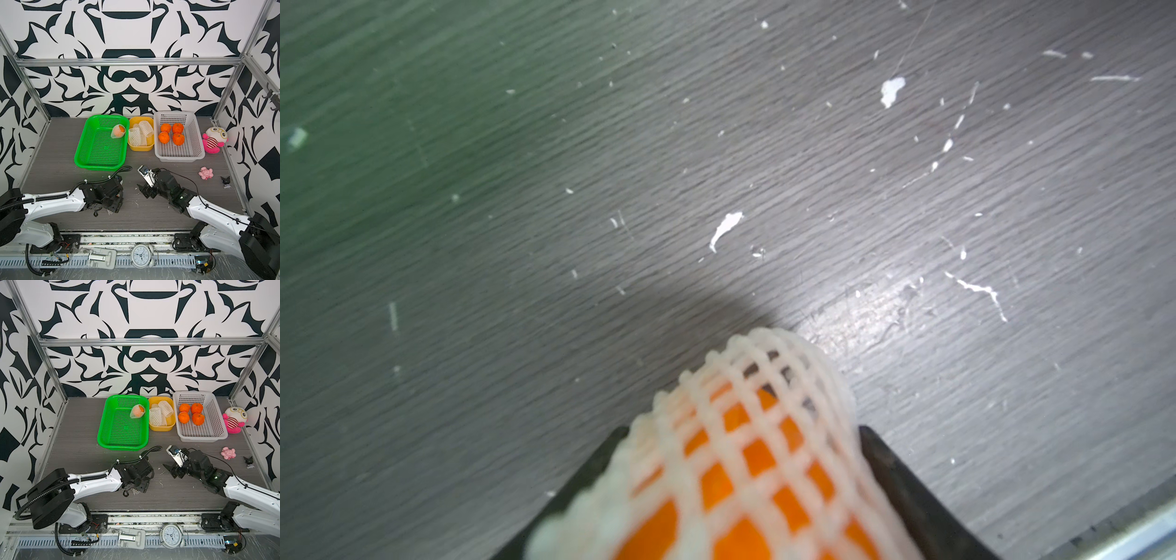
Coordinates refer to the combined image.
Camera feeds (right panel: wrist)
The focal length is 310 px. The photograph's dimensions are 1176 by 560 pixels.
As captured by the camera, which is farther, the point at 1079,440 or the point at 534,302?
the point at 1079,440

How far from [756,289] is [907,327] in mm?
59

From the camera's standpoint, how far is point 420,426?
0.104 m

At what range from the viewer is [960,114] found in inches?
4.46

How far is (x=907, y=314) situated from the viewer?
11.7 cm

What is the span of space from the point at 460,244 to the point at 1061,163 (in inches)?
8.46

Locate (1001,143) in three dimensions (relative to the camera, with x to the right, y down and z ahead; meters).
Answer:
(0.098, -0.043, 0.116)

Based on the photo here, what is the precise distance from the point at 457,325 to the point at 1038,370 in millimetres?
215

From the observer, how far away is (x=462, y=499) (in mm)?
107

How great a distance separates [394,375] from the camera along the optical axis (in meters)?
0.102

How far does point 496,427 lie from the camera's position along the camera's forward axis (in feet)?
0.348

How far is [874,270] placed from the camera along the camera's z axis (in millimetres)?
115

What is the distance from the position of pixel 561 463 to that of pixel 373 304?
76mm

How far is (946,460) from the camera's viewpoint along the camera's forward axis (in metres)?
0.124

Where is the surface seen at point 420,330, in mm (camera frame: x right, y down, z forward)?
(-103, 18, 101)

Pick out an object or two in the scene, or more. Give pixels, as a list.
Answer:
- orange (766, 465)
- white foam net (779, 353)

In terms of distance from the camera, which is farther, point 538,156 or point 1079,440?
point 1079,440

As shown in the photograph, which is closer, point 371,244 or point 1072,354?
point 371,244
